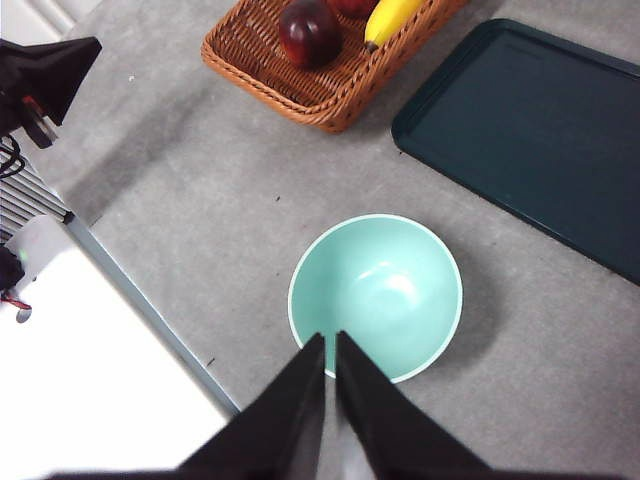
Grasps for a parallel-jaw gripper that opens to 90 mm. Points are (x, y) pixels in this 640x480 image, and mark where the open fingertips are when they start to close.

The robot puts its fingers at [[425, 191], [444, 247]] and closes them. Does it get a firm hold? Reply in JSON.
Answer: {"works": false, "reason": "finger_hits_object"}

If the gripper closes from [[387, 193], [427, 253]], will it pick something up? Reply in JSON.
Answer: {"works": false, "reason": "finger_hits_object"}

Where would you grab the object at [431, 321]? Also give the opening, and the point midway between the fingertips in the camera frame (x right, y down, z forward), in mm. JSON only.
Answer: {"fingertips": [[402, 286], [458, 250]], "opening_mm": 49, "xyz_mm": [76, 22, 332]}

